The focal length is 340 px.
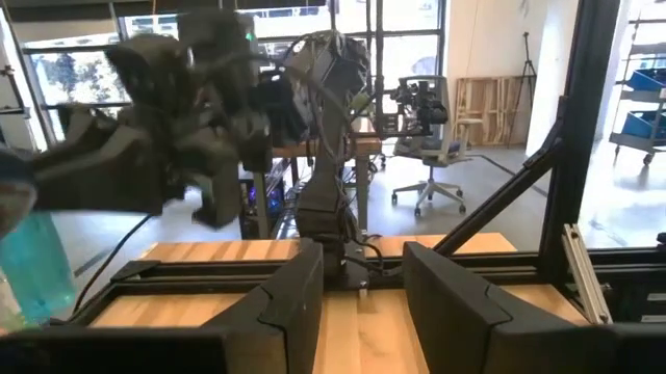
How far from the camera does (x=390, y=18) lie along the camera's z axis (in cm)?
427.0

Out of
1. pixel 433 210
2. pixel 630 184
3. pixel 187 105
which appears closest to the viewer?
pixel 187 105

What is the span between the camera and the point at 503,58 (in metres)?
4.327

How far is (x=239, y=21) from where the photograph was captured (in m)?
0.276

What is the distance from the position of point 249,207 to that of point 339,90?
6.501ft

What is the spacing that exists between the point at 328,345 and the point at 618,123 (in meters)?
4.566

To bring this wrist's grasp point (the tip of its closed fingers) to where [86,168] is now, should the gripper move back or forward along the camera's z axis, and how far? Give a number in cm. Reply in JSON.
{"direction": "forward", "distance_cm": 8.5}

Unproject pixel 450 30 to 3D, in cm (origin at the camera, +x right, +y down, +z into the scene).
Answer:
(146.3, -203.6, 426.3)

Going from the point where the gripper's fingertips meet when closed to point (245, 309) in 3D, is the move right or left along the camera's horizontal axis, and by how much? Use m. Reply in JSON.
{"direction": "left", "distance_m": 0.027}

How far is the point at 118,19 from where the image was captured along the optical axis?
13.408ft

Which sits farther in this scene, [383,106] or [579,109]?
[383,106]

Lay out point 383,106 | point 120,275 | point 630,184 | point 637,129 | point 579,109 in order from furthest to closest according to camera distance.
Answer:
point 637,129 → point 630,184 → point 383,106 → point 120,275 → point 579,109

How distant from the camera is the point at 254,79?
0.999 ft

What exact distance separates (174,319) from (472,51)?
15.626ft

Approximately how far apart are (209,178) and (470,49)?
485.7 cm

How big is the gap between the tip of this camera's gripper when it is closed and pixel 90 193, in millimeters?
182

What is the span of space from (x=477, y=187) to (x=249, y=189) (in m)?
2.240

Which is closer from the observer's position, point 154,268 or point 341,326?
point 341,326

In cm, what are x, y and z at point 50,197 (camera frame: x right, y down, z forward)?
(-16.0, 0.4, 18.7)

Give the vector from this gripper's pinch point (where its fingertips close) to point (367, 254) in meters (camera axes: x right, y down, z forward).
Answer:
(0.051, 0.100, 0.519)

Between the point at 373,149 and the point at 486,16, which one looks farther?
the point at 486,16

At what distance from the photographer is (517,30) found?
4192 mm

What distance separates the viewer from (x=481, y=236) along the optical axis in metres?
0.691

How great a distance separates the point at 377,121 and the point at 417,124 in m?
0.256

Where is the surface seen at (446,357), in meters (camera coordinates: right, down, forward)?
(0.025, 0.038, 0.075)

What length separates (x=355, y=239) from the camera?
1.814ft

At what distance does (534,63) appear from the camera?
4.302 meters
